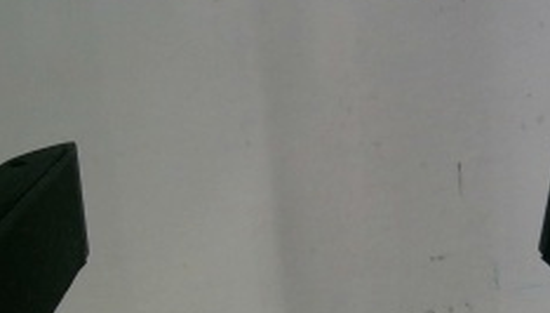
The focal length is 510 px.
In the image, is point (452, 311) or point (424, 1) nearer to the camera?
point (424, 1)

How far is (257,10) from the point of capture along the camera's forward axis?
0.225 m

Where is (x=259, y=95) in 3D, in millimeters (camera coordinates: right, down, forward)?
(-7, -28, 231)

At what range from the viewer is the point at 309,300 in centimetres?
24.6

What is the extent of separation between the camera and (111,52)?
0.226 m

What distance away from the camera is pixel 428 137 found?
0.236 metres

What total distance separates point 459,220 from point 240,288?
0.354 feet

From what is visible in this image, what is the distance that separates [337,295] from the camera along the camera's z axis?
246mm

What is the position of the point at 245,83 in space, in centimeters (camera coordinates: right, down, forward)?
(-1.3, -3.3, 23.0)

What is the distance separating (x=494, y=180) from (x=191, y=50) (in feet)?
0.499

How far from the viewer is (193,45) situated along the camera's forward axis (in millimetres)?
226

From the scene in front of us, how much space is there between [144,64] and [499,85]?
0.162 meters

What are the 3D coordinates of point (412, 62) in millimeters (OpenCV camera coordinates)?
(62, -43, 231)

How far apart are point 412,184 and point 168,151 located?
0.114 m

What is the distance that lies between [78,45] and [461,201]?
189mm

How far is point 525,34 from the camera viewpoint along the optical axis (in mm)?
230

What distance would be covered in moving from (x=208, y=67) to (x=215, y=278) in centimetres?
9.9

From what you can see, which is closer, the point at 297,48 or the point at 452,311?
the point at 297,48

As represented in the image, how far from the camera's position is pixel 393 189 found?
0.239 m

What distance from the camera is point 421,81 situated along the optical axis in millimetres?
232
